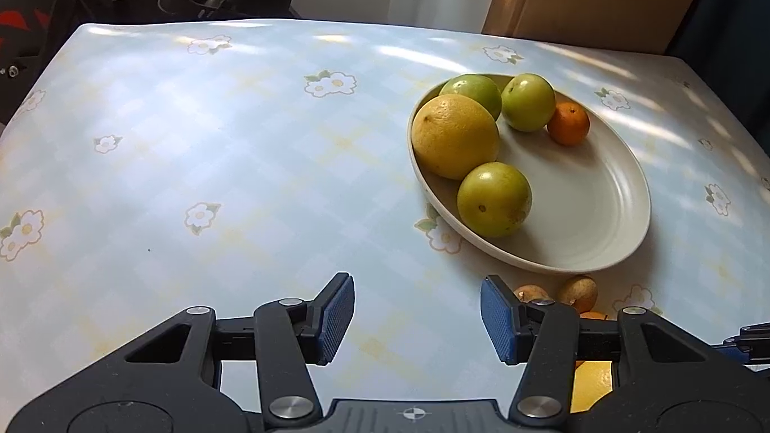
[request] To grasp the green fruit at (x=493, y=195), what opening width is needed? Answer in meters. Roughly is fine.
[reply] 0.04 m.
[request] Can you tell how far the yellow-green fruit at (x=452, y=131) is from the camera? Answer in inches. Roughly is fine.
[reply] 10 in.
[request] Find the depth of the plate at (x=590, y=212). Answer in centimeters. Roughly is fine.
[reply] 31 cm.
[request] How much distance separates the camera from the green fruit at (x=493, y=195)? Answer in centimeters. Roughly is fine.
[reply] 24 cm.
